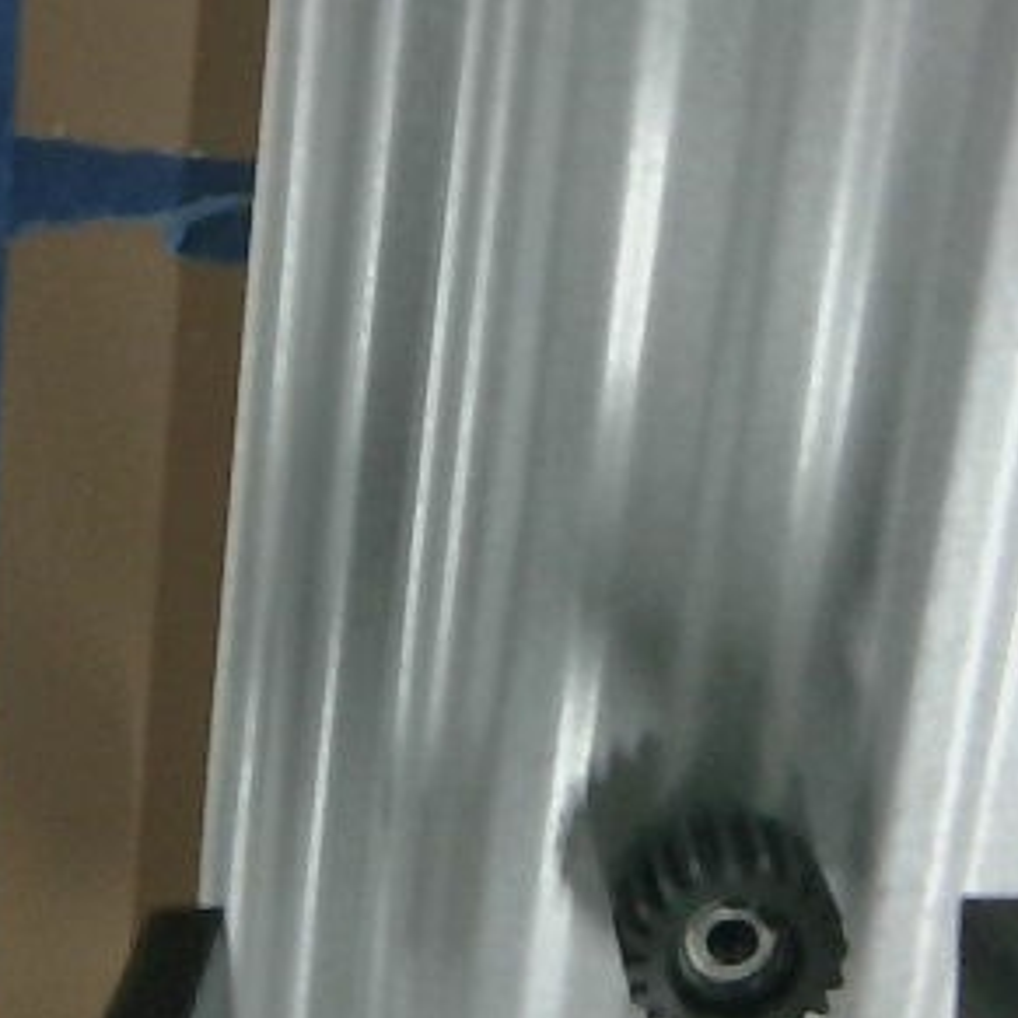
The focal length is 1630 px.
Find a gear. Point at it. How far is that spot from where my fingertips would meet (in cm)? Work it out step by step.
Where the fingertips would meet: pixel (588, 974), depth ≈ 16.0 cm
Gear: pixel (729, 921), depth ≈ 15.9 cm
Forward = object depth - fingertip depth = 15.9 - 16.0 = -0.1 cm
Right of the fingertips ≈ 1.4 cm
Down from the fingertips ≈ -0.5 cm
Straight-line distance = √(forward² + right² + down²) = √((-0.1)² + 1.4² + (-0.5)²) = 1.5 cm
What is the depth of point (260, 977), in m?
0.166
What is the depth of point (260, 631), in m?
0.158
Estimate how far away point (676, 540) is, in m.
0.159
